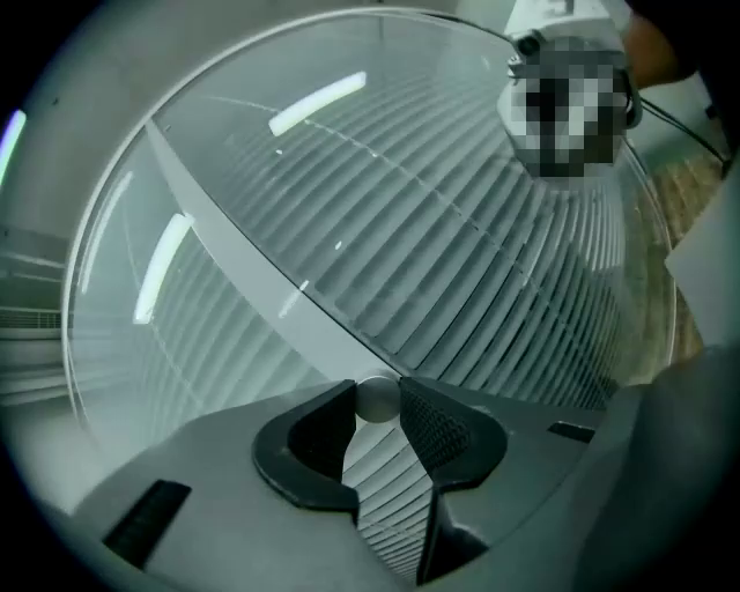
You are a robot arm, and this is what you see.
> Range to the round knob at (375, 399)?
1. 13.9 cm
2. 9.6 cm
2
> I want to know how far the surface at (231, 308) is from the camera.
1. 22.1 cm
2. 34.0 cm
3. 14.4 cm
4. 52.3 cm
3
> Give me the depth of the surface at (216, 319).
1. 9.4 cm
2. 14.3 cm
2
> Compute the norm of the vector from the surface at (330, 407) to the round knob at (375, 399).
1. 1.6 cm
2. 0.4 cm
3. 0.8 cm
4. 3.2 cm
4
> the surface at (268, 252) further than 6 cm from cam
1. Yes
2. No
1
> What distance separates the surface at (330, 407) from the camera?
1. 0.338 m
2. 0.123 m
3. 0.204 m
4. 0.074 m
4
